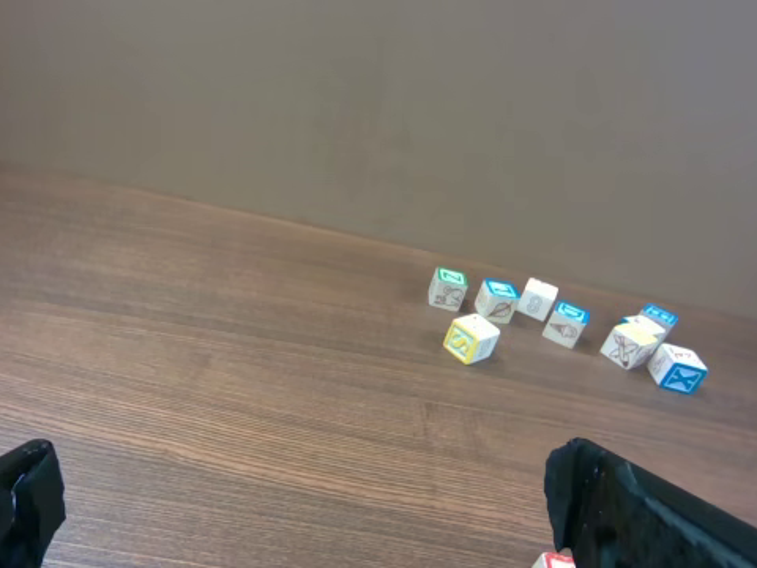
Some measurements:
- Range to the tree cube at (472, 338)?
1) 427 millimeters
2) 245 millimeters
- 1
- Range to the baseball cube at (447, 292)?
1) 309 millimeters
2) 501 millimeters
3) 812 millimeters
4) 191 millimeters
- 2
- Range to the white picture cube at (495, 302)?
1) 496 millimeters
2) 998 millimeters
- 1
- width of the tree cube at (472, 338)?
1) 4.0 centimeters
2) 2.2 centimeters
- 1
